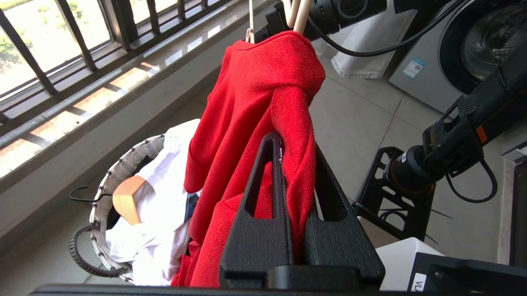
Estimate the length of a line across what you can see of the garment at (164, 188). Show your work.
Physical span ~ 39.1 cm
Edges: (133, 274), (190, 121)
Span in the image = sqrt((190 - 133)**2 + (274 - 121)**2) = 163 px
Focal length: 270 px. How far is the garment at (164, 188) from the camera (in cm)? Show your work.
Distance from the camera = focal length * physical span / span in the image = 270 * 39.1 / 163 = 64.8 cm
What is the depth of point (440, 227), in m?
1.14
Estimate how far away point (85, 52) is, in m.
0.77
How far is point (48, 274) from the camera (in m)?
0.82
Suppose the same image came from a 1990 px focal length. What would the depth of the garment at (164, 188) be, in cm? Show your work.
Distance from the camera = focal length * physical span / span in the image = 1990 * 39.1 / 163 = 477.4 cm
